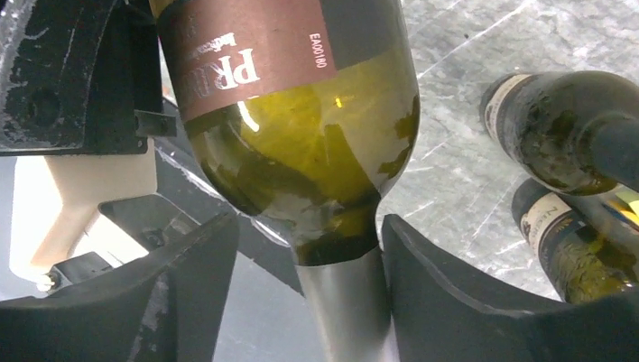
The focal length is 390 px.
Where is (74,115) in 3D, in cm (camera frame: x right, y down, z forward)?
(-5.5, -1.5, 8.7)

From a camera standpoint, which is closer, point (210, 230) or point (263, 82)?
point (263, 82)

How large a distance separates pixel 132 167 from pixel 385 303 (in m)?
0.106

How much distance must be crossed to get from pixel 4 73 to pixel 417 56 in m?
0.396

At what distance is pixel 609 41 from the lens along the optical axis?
0.365m

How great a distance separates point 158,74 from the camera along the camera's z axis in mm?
164

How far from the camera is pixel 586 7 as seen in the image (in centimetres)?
36.2

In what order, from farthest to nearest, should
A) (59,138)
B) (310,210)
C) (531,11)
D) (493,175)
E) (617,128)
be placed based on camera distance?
1. (493,175)
2. (531,11)
3. (617,128)
4. (310,210)
5. (59,138)

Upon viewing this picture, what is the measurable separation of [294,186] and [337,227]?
0.019m

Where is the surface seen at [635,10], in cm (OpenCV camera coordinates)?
(29.4, -15.9, 35.4)

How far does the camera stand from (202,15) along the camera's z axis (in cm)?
9.6

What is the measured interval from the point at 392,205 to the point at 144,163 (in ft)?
1.137

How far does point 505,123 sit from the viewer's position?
27.1 cm

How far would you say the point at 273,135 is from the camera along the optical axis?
0.333ft

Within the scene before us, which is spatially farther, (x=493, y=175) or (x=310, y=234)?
(x=493, y=175)

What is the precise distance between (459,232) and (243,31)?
1.353 feet

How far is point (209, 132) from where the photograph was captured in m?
0.107

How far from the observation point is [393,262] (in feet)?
0.398

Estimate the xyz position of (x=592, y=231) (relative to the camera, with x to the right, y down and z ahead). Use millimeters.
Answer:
(190, 35, 270)

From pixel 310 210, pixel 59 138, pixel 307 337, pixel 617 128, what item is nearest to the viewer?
pixel 59 138

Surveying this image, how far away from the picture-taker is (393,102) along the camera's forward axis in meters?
0.111

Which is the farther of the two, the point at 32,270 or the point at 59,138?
the point at 32,270

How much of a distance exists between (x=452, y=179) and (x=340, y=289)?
1.142 feet
